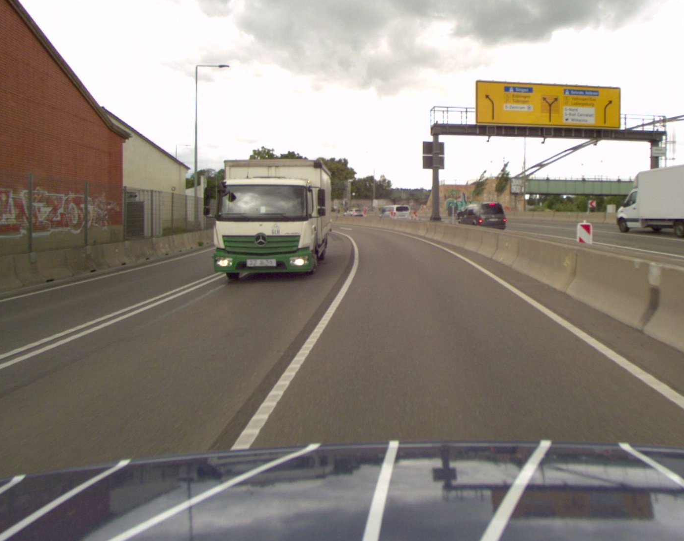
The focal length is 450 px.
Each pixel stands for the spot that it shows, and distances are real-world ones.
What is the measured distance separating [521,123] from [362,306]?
67.2 feet

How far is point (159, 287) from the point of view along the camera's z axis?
12138 millimetres

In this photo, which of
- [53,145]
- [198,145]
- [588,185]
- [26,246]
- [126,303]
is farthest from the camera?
[588,185]

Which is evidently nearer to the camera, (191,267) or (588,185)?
(191,267)

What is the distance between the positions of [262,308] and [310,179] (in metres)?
4.72

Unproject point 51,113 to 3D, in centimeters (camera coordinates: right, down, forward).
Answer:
(-1001, -558, 1660)

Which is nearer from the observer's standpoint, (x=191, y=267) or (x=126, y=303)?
(x=126, y=303)

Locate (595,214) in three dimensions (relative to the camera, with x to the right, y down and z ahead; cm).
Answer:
(1876, -402, 3057)

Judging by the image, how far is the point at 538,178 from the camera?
204 ft

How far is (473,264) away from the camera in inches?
483

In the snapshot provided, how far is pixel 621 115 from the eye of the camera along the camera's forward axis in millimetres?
23725

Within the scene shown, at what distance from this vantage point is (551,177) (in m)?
62.2

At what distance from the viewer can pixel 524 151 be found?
144ft

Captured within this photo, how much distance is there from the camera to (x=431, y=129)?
25.0 metres

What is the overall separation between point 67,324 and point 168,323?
1.82 metres

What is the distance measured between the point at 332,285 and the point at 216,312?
3027mm

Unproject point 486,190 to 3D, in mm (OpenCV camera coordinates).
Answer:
(21204, -11443, 61910)

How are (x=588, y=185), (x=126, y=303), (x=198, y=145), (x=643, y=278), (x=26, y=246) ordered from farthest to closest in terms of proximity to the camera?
(x=588, y=185) > (x=198, y=145) > (x=26, y=246) > (x=126, y=303) > (x=643, y=278)

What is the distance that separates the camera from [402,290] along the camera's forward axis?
9.12m

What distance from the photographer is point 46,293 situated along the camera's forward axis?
12108mm

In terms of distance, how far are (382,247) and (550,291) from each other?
42.0ft

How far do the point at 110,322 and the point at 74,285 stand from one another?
6.12 meters

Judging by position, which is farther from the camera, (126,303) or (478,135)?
(478,135)
